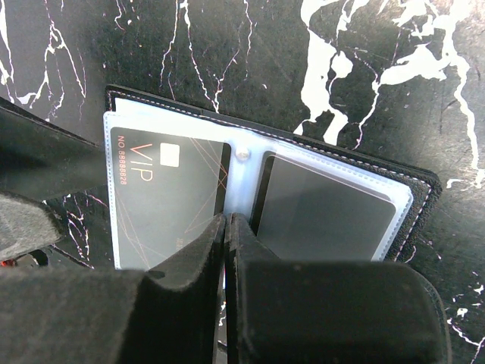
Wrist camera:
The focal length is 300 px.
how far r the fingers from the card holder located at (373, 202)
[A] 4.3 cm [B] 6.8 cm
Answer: [B] 6.8 cm
